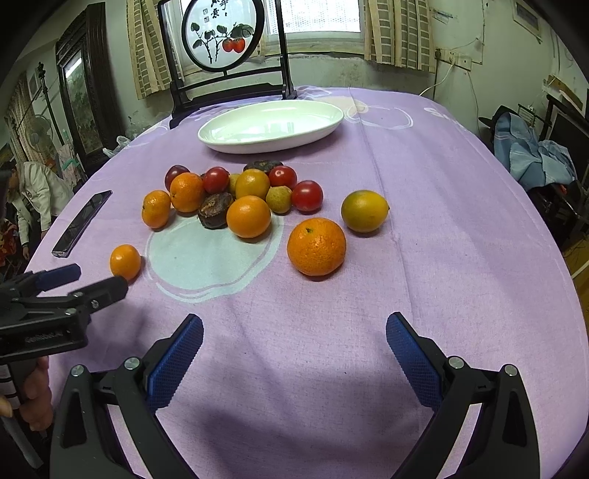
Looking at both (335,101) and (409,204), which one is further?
(335,101)

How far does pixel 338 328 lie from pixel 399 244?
0.299 ft

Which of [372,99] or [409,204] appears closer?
[409,204]

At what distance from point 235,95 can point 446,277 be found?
0.643m

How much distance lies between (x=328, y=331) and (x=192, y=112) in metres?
0.757

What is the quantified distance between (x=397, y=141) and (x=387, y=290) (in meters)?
0.269

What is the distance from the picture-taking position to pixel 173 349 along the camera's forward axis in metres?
0.076

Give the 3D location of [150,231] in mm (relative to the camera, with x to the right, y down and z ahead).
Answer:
(-168, -23, 224)

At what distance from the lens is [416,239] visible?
18.2cm

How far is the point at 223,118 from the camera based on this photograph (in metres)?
0.388

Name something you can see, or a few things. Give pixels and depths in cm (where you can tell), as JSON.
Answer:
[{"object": "round painted panel", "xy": [222, 35]}, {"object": "empty white oval plate", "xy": [220, 142]}, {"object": "yellow-green citrus", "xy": [364, 210], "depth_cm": 17.6}, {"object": "black phone", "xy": [81, 223]}, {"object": "lone orange", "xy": [124, 261], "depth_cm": 16.7}, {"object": "light jacket", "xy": [33, 199]}]

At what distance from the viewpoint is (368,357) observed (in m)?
0.126

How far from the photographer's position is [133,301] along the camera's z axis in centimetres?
16.4

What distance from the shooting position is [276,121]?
394mm

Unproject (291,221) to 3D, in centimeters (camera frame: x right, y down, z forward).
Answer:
(-0.5, -2.8, 21.2)

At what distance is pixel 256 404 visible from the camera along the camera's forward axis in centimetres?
11.3

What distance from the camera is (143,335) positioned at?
144 millimetres
